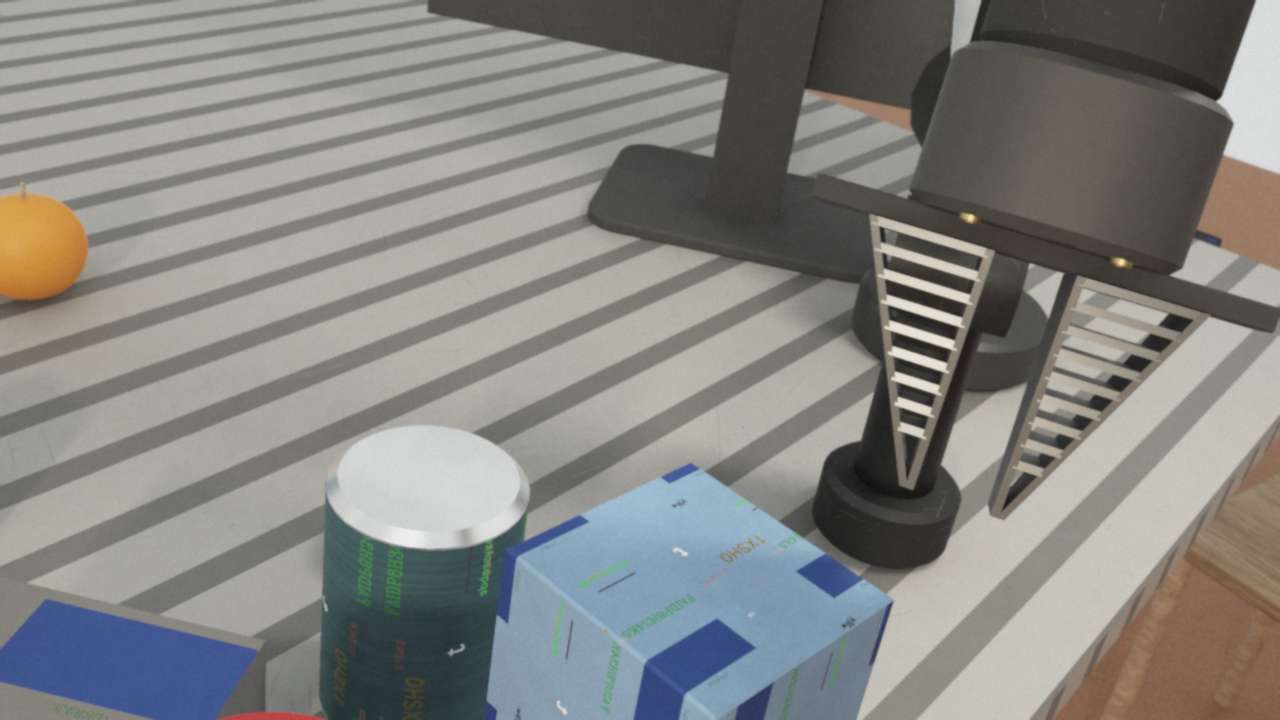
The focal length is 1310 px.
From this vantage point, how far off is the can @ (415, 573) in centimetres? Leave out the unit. 45.5
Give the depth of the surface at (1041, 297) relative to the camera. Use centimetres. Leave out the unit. 96.3
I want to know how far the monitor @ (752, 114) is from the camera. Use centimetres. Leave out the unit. 94.5
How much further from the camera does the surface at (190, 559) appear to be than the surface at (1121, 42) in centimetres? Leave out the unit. 30.5
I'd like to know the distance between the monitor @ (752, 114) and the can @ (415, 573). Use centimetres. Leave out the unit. 57.3
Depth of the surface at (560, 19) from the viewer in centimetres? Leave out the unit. 96.6
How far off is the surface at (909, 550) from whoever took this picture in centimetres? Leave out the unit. 64.4
